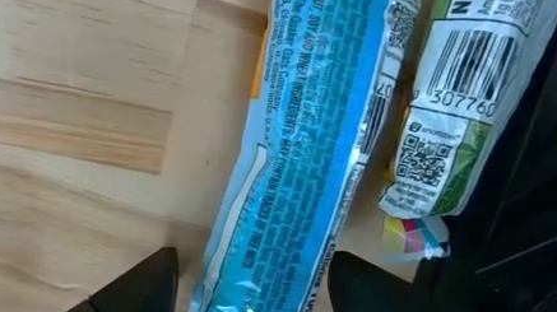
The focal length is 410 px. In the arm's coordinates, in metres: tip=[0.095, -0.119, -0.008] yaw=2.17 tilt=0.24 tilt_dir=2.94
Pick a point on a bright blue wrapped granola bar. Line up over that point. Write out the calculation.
Bright blue wrapped granola bar: at (303, 172)
Spot straight below the gripper: (261, 271)
Offset right in the image ≈ 0.005 m
Offset up in the image ≈ 0.028 m
Image right, in the arm's axes = (cos(yaw), sin(yaw)) = (cos(2.17), sin(2.17)) = (-0.564, 0.826)
Image up, in the arm's axes = (-sin(yaw), cos(yaw)) = (-0.826, -0.564)
Move = offset right * image right + offset up * image up = 0.005 * (-0.564, 0.826) + 0.028 * (-0.826, -0.564) = (-0.026, -0.012) m
New position = tip + move = (0.095, -0.119) + (-0.026, -0.012) = (0.069, -0.131) m
Length of the move = sqrt((-0.026)^2 + (-0.012)^2) = 0.029 m
Lined up before moving (within 0.02 m)? 0.029 >= 0.02, so no
